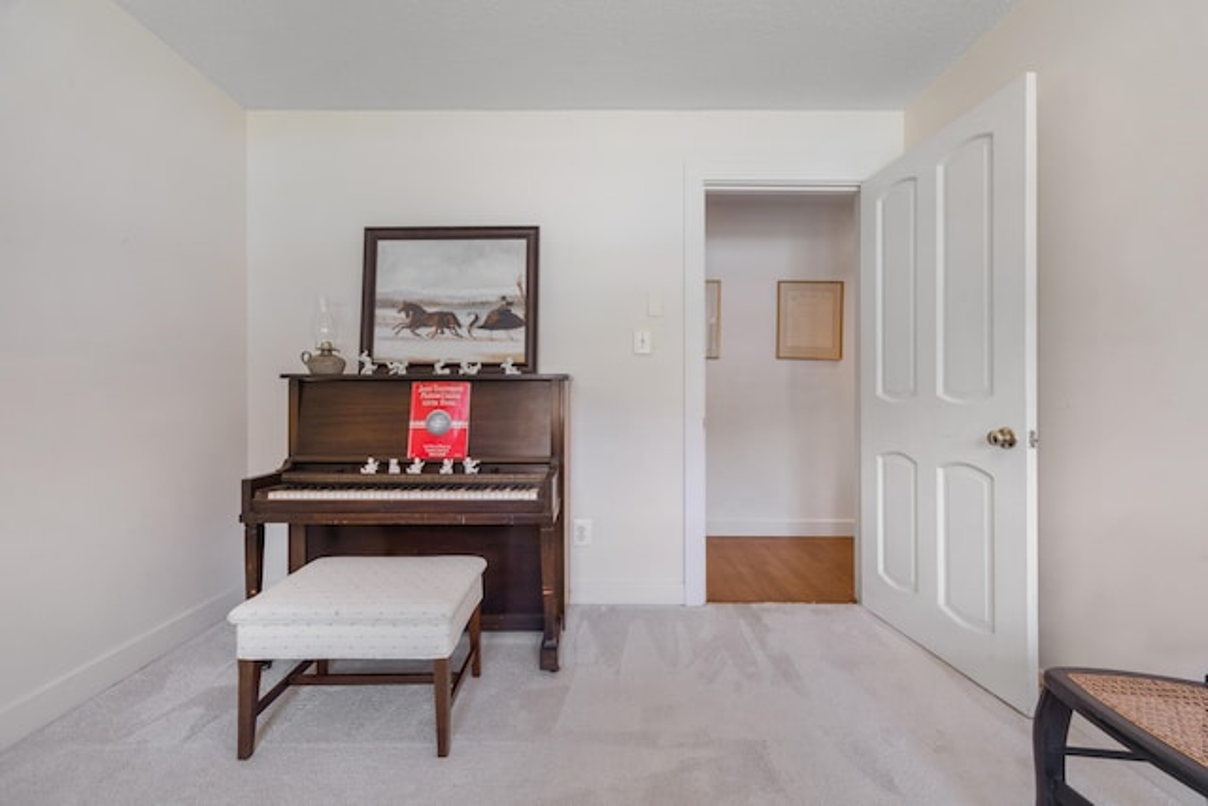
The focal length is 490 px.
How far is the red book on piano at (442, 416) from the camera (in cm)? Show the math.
Edge pixels: (438, 381), (438, 460)
Actual size ≈ 31.9 cm
Apparent size = 460 - 381 = 79 px
Distance from the camera = focal length * actual size / apparent size = 490 * 31.9 / 79 = 197.9 cm
